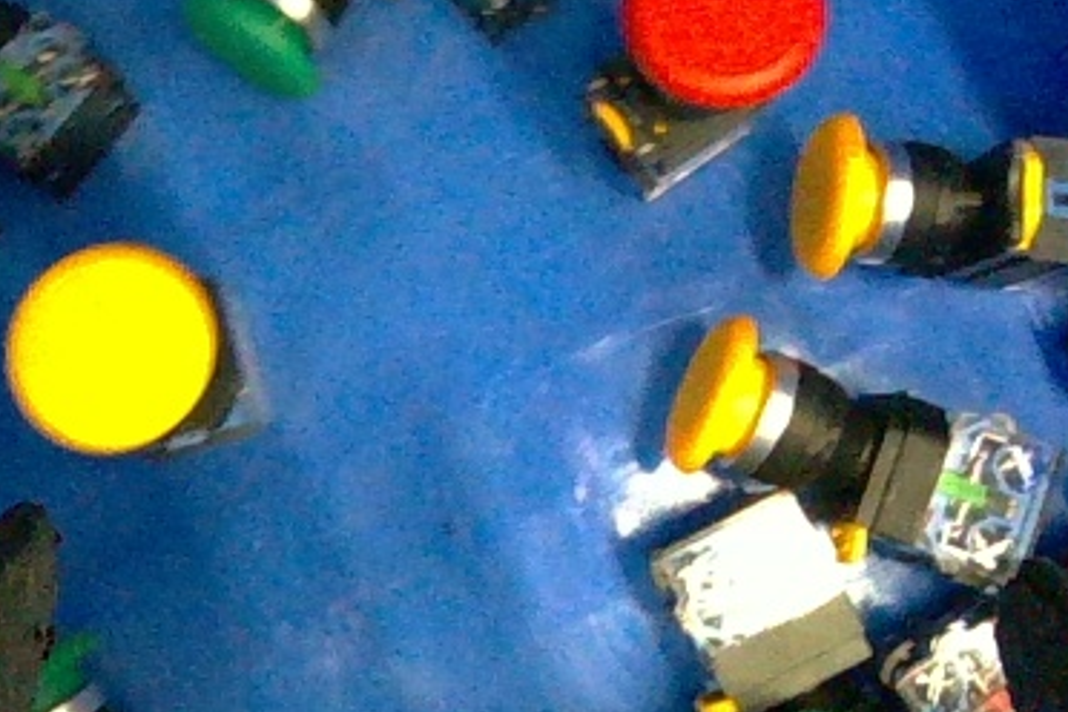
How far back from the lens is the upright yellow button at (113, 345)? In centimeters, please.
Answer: About 20.4 cm.
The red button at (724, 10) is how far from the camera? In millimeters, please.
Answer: 222 mm or so.
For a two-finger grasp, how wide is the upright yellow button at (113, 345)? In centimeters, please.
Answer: I'd say 3.7 cm.
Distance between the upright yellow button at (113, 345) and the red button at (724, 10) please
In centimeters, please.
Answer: Looks like 13.2 cm.
